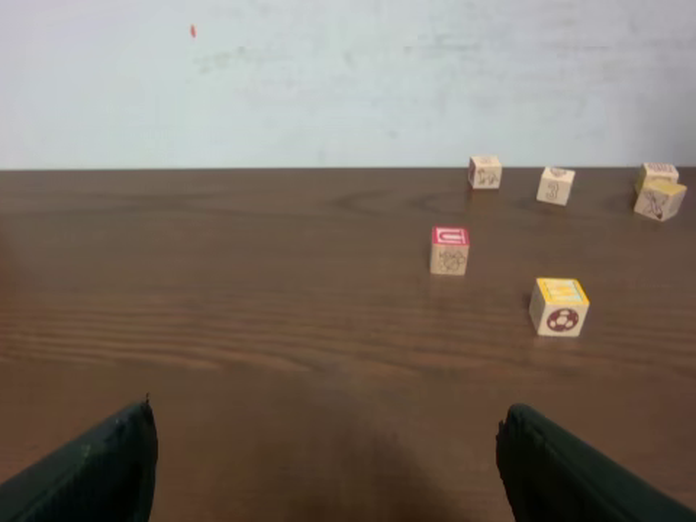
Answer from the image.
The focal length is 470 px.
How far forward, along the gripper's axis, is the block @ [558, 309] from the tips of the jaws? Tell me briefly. About 20.7 centimeters along the axis.
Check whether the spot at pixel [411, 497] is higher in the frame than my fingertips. No.
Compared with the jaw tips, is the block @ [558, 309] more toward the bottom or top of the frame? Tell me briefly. The block @ [558, 309] is closer to the top edge than the jaw tips.
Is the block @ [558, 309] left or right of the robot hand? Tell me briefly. Easy: right.
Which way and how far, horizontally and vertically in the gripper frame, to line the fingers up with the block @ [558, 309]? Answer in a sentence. The gripper should go 16.0 centimeters right and 10.0 centimeters down.
